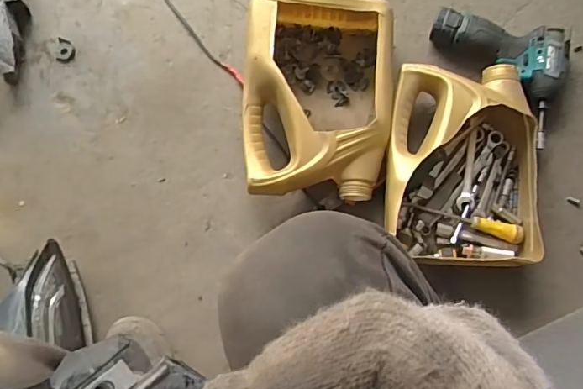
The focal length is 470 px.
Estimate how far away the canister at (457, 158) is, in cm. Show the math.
Endpoints: (495, 64), (495, 266)
Physical size: about 29.4 cm
Size in pixels = 266 - 64 = 202 px
Depth = focal length * physical size / size in pixels = 470 * 29.4 / 202 = 68.4 cm
